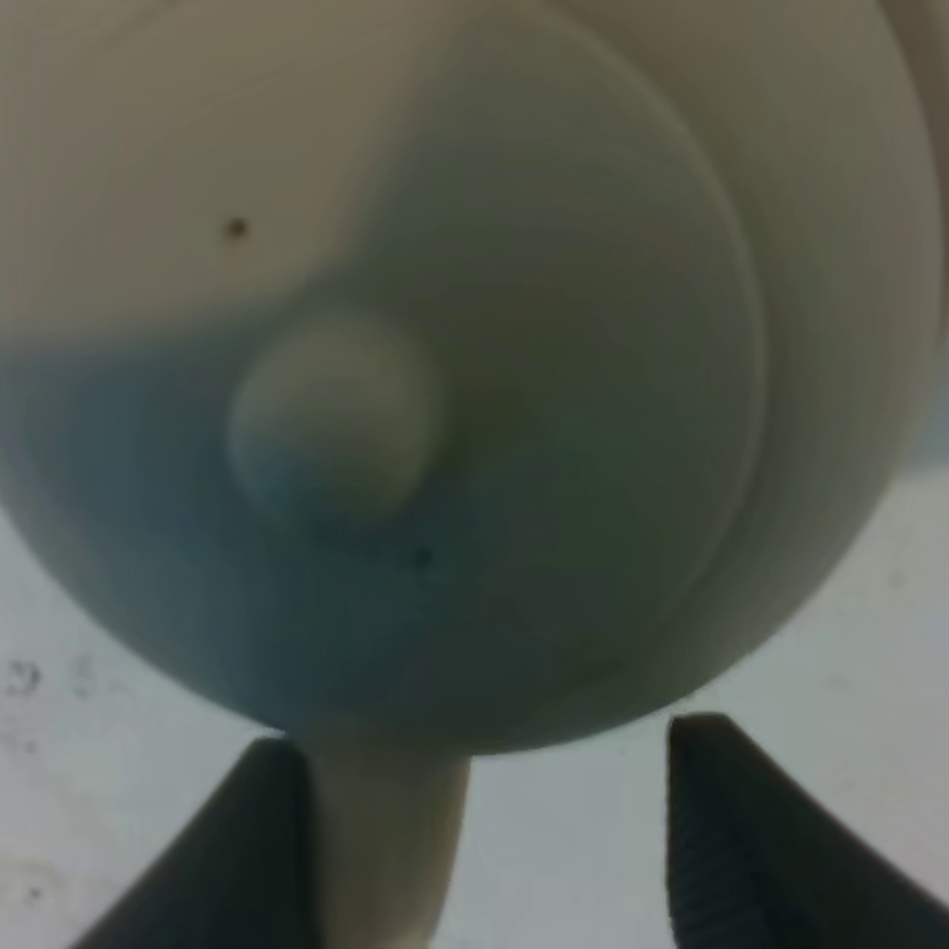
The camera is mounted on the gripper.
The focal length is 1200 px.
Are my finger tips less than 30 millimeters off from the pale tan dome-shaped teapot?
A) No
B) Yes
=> A
